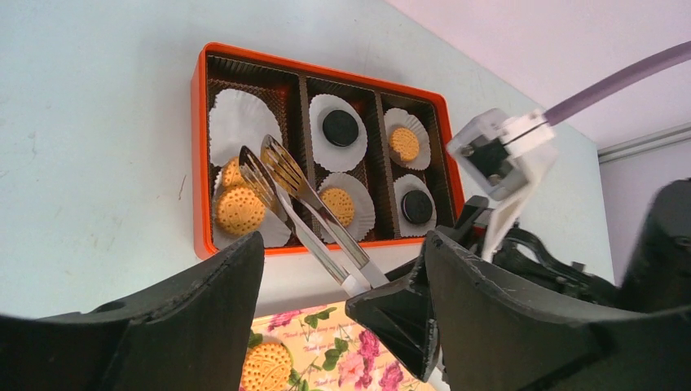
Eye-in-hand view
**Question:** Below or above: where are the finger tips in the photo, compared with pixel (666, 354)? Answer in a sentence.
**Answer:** In the photo, the finger tips are above pixel (666, 354).

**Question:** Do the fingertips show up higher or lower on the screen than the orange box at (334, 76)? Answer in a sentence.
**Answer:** The fingertips are lower in the picture.

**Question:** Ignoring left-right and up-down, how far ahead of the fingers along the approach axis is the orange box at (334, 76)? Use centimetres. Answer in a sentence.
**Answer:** Counting only the direction the gripper points, the orange box at (334, 76) is ahead of the jaw tips by 28.3 centimetres.

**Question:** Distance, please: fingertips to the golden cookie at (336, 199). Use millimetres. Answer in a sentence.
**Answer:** The gap between the jaw tips and the golden cookie at (336, 199) is about 261 millimetres.

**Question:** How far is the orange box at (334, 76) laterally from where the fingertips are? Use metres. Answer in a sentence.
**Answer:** With respect to the gripper tips, the lateral displacement of the orange box at (334, 76) is 0.012 metres to the left.

